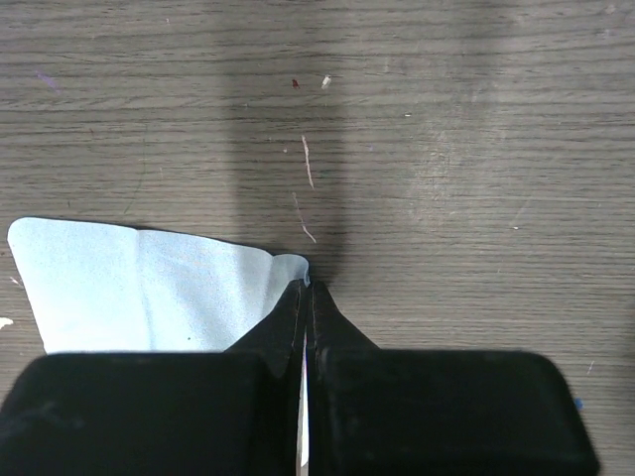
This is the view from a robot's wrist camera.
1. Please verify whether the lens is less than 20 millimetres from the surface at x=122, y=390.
No.
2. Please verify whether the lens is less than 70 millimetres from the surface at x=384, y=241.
No.
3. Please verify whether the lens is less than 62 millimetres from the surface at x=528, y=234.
No.
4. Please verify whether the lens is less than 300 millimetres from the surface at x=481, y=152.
Yes.
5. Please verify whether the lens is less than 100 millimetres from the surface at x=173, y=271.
No.
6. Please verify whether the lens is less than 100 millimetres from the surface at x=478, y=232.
No.
